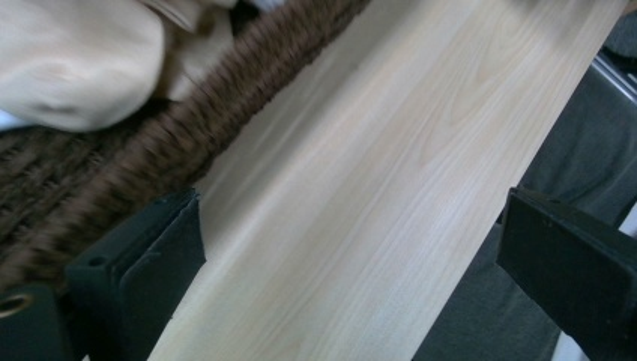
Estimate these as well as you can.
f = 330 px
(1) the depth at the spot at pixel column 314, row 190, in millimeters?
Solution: 212
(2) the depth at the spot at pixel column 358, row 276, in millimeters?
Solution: 214
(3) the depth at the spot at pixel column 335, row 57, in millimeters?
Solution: 223
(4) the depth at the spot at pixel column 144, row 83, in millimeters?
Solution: 164
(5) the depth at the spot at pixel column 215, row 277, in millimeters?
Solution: 194
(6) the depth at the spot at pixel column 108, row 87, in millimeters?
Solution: 158
